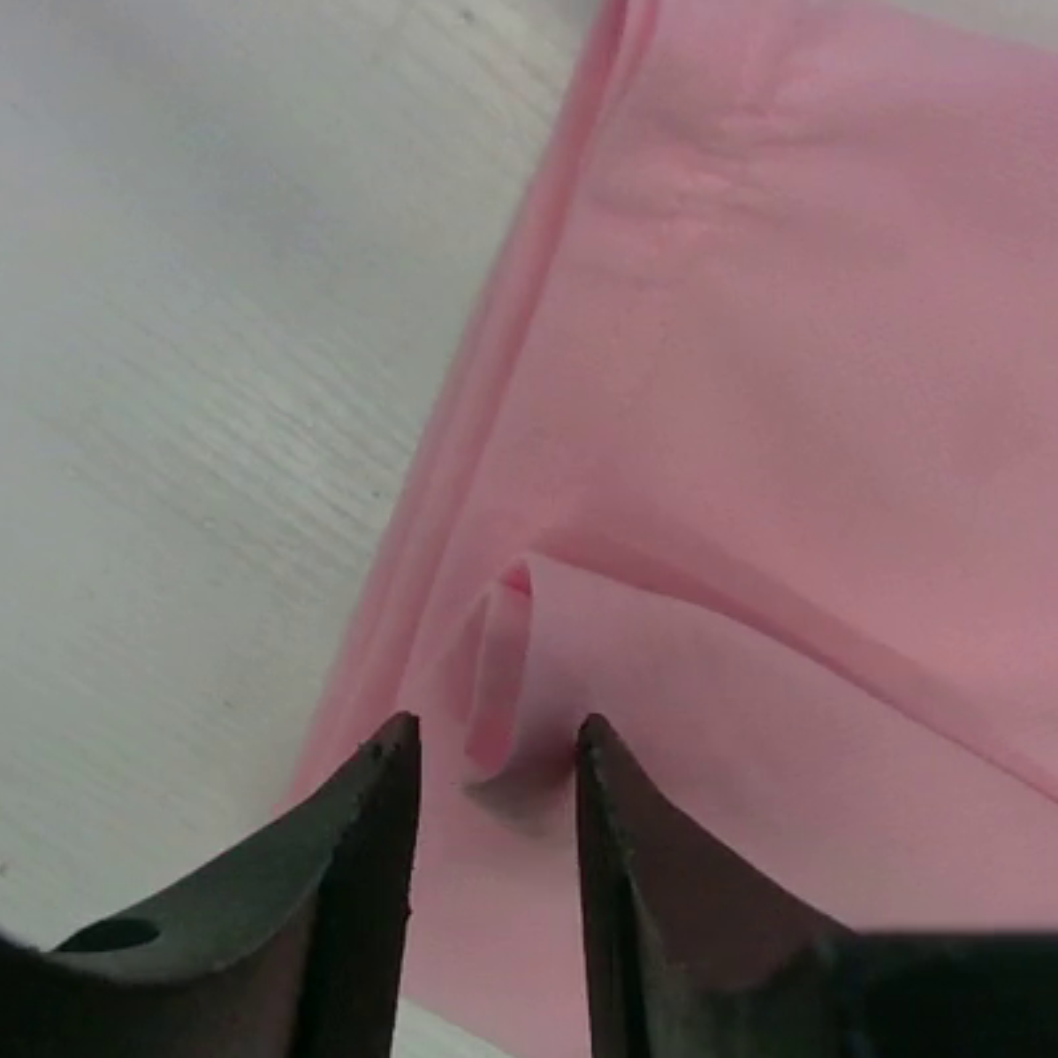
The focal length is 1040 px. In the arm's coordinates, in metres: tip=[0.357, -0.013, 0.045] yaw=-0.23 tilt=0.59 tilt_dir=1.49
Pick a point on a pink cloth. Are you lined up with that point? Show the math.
Pink cloth: pixel (902, 441)
Going straight down, the gripper lands at: (510, 724)
Error right in the image ~ 0.061 m
Error up in the image ~ 0.048 m
Image right, in the arm's axes = (cos(yaw), sin(yaw)) = (cos(-0.23), sin(-0.23)) = (0.974, -0.228)
Image up, in the arm's axes = (-sin(yaw), cos(yaw)) = (0.228, 0.974)
Move = error right * image right + error up * image up = 0.061 * (0.974, -0.228) + 0.048 * (0.228, 0.974) = (0.070, 0.033) m
Goal = tip + move = (0.357, -0.013) + (0.070, 0.033) = (0.427, 0.020) m
Distance to move = sqrt(0.070**2 + 0.033**2) = 0.077 m
Lined up (within 0.02 m)? 0.077 >= 0.02, so no
